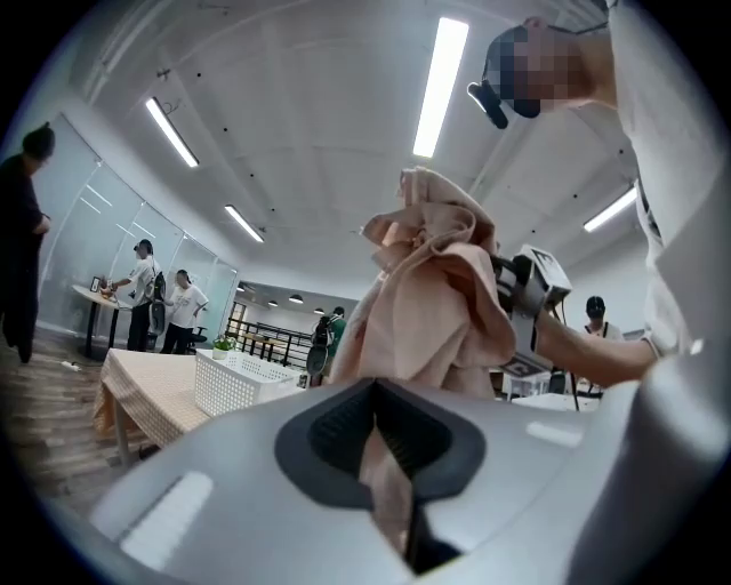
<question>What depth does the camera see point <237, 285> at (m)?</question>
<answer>~4.15 metres</answer>
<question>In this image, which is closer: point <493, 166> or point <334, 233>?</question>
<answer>point <493, 166></answer>
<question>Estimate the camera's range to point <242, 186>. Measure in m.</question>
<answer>~2.60 metres</answer>
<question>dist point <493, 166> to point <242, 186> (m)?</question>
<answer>~4.23 metres</answer>
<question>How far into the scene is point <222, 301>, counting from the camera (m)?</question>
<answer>~3.74 metres</answer>
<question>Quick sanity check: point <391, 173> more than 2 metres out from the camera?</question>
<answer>yes</answer>
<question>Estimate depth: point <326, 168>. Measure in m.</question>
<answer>~2.55 metres</answer>
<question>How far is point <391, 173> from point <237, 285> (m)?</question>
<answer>~4.74 metres</answer>
